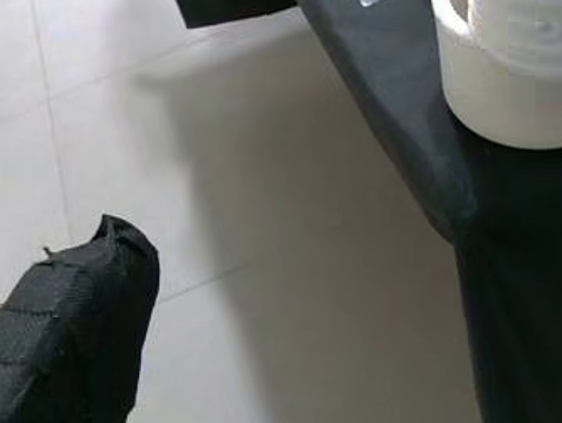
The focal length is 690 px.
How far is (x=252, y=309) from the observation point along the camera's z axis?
3.245ft

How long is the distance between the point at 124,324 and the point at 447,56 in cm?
14.2

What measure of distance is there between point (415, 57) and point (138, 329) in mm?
173

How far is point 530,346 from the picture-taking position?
20.6cm

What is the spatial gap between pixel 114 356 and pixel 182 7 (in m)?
1.056

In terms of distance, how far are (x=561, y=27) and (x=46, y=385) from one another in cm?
13.5

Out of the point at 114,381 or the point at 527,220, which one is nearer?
the point at 114,381

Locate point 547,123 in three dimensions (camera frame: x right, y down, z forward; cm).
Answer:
(7.4, -2.4, 18.6)

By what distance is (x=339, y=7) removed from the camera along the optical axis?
0.265m

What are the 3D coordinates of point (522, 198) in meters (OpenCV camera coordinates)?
(0.069, -0.004, 0.193)

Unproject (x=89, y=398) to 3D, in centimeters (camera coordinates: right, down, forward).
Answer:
(-2.1, 2.1, 7.9)

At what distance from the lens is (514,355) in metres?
0.205

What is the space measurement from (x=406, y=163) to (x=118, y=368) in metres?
0.150

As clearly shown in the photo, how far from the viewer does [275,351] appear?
37.30 inches

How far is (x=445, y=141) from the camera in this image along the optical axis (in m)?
0.213

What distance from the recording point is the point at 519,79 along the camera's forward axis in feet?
0.576

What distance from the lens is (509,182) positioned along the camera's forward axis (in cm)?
19.6

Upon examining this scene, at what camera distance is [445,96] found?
224 millimetres

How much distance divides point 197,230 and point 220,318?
15.7cm

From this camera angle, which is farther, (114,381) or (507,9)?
(507,9)
